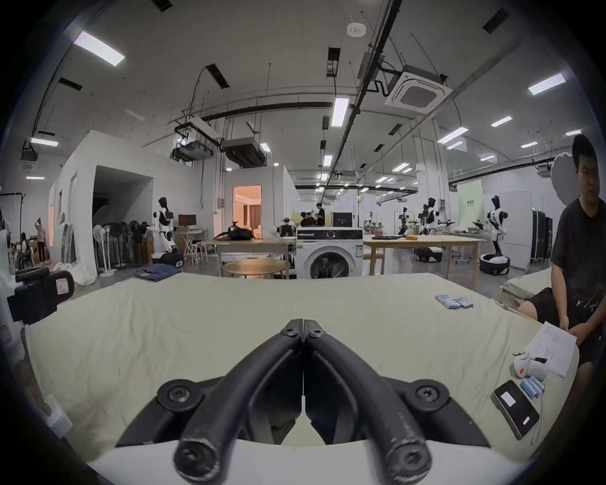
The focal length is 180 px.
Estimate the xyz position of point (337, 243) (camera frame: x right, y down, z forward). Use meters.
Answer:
(0.294, 0.011, 1.503)

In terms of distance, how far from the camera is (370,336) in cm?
44.1

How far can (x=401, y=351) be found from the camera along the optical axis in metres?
0.355

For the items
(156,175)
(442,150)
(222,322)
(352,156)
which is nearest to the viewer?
(222,322)

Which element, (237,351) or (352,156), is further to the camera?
(352,156)

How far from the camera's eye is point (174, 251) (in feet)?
10.408

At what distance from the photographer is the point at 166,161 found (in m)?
4.047

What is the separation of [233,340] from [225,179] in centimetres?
707.7

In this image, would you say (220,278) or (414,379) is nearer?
(414,379)

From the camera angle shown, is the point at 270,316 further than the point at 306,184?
No

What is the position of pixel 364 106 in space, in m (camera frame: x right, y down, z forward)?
(2.216, -4.916, 5.045)

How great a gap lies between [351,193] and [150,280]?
8215 millimetres

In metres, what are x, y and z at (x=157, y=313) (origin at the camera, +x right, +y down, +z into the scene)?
(-0.533, 0.261, 0.482)

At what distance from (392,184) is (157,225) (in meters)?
9.166

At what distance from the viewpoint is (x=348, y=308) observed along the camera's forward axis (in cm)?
63.0

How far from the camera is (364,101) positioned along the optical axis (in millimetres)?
4691

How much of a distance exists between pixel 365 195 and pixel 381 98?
4363 mm

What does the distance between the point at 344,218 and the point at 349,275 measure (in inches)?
268.28

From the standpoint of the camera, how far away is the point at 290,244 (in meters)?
1.721

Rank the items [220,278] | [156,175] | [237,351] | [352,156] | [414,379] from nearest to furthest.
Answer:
[414,379] < [237,351] < [220,278] < [156,175] < [352,156]

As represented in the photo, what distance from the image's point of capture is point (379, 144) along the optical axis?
7.935 m

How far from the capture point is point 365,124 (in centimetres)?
630.3

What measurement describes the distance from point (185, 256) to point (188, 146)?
3419mm
